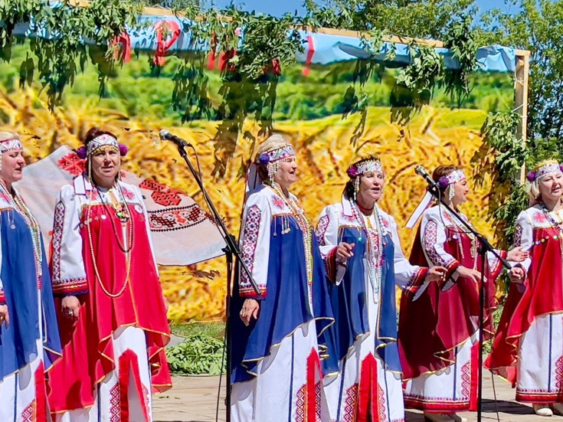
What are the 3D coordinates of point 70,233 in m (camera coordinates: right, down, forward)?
(-1.10, 0.12, 5.43)

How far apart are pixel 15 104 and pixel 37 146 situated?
369mm

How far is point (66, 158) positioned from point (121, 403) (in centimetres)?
338

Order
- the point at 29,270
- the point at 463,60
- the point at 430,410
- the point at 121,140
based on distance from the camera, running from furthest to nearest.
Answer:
the point at 463,60 → the point at 121,140 → the point at 430,410 → the point at 29,270

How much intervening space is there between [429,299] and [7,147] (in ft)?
10.4

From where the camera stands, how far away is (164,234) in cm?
893

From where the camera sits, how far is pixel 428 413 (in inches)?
272

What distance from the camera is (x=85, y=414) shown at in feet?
17.9

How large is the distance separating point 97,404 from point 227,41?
4370 millimetres

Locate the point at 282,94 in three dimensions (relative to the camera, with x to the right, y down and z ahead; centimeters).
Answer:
(1, -104, 934)

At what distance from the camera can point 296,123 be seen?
9439 millimetres

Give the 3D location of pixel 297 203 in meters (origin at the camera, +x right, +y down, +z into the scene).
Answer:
(0.09, -0.04, 5.97)

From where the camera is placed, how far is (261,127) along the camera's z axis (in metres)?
9.27

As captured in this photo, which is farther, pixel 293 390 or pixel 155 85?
pixel 155 85

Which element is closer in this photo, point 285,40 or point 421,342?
point 421,342

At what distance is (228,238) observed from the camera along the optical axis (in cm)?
477

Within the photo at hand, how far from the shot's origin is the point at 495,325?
10.5 m

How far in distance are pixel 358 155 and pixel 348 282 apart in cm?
375

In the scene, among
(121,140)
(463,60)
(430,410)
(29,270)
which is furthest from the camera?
(463,60)

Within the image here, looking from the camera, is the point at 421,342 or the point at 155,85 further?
the point at 155,85

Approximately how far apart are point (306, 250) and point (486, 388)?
10.7 ft

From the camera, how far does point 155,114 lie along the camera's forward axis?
8.77m

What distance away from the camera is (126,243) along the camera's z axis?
5581 millimetres
